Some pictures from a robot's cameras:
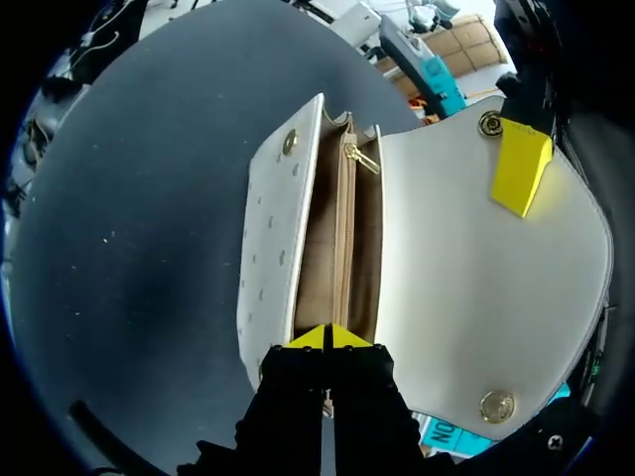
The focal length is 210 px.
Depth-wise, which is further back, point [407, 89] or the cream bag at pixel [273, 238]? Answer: point [407, 89]
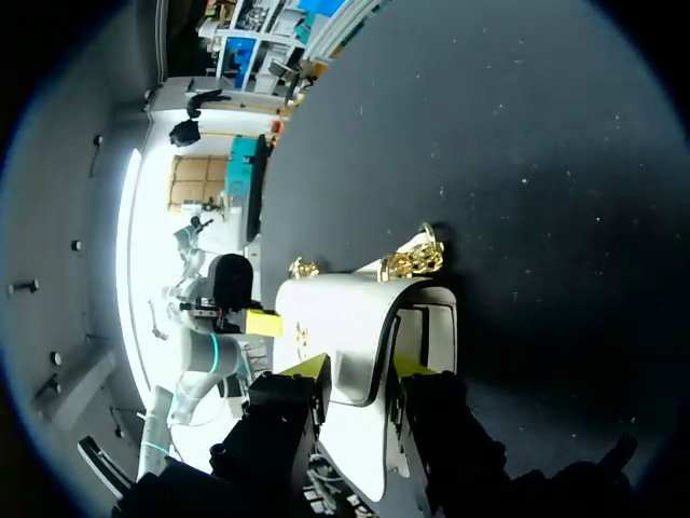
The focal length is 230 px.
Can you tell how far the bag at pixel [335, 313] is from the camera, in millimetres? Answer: 130
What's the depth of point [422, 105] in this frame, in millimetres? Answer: 130
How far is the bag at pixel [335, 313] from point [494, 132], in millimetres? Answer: 136
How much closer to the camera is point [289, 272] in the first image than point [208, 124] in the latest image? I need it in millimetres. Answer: 2248
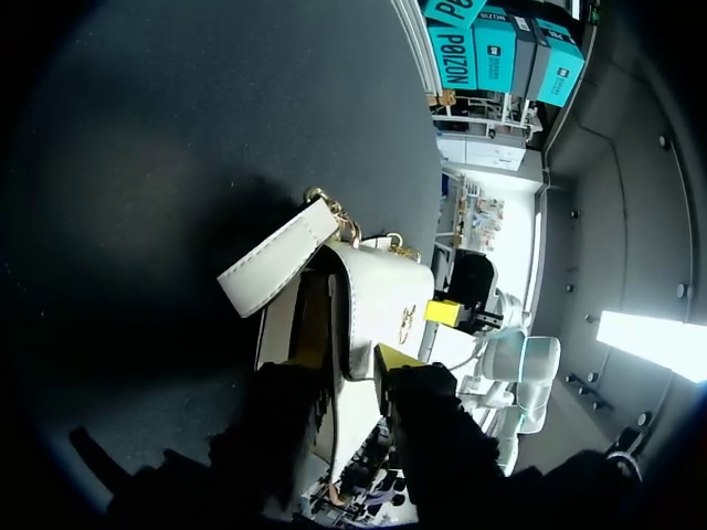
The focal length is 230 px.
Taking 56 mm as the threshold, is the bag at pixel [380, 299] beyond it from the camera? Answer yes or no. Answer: yes
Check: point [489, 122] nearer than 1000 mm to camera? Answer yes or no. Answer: no
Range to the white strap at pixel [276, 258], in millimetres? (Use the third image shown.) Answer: 83
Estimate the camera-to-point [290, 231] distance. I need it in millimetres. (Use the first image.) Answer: 105
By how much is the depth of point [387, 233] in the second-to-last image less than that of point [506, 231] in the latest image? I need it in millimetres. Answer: 3897
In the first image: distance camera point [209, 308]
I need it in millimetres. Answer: 160
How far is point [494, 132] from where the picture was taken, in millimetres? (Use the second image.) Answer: 89
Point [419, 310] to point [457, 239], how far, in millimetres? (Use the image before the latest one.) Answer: 44
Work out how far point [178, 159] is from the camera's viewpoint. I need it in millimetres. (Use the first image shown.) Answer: 145
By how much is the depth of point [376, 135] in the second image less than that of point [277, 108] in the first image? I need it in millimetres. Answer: 43
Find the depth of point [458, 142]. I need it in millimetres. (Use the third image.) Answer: 3368
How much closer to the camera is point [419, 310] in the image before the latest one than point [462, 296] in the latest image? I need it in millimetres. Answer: 216
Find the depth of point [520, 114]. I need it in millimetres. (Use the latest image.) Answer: 2194
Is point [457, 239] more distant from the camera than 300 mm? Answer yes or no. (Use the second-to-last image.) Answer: no
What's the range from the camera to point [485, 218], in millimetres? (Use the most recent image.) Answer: 4260
